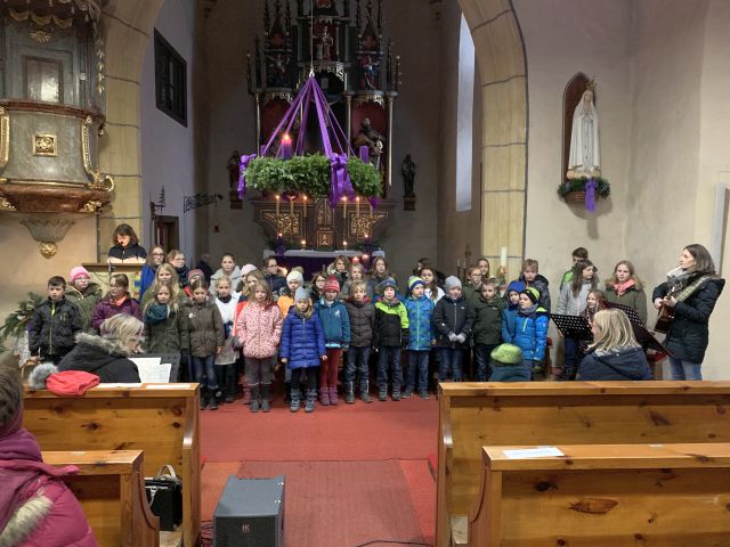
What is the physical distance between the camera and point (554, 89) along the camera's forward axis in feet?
25.7

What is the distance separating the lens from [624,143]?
7781 mm

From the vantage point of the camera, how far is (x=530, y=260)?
6.89 meters

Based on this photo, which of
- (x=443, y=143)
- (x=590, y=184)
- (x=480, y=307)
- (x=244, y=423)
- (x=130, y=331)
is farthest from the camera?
(x=443, y=143)

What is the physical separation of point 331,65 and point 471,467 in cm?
1043

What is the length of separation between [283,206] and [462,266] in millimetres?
3878

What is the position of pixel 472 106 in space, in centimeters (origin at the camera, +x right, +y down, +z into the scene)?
(198, -307, 1062)

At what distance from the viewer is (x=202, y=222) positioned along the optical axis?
12578 mm

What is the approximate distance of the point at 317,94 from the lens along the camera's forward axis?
6734 mm

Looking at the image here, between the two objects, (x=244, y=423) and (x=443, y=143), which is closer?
(x=244, y=423)

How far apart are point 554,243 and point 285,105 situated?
677 cm

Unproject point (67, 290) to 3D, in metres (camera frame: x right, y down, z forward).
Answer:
(-2.96, 0.16, 5.74)

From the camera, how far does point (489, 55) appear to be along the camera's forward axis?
8.08 meters

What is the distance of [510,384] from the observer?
9.48 feet

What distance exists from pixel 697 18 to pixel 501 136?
2.64 metres

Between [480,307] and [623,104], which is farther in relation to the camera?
[623,104]

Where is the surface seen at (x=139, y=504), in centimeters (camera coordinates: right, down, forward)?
(-83, 85, 213)

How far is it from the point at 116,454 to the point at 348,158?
3898mm

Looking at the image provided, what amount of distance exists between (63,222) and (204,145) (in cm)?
591

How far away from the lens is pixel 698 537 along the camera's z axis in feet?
6.63

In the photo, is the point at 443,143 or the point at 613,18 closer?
the point at 613,18

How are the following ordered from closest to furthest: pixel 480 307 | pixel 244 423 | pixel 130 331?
pixel 130 331
pixel 244 423
pixel 480 307

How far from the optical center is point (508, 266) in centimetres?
801
